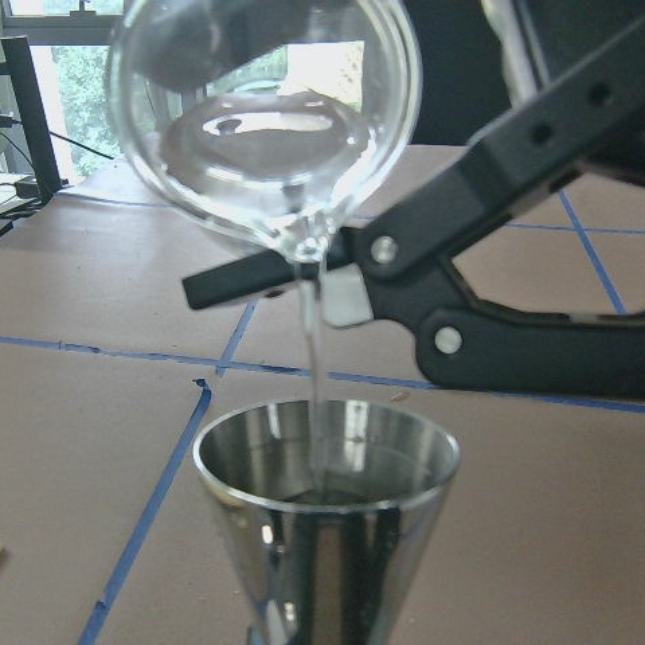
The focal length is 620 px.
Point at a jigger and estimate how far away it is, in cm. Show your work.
Position in the image: (323, 544)
Opposite edges: (217, 522), (434, 522)
Apparent span = 434 - 217 = 217 px
True span: about 6.3 cm
Distance = focal length * true span / apparent span = 620 * 6.3 / 217 = 18.0 cm
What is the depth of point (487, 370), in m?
0.15
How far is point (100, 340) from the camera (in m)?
0.65
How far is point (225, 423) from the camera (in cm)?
20.7
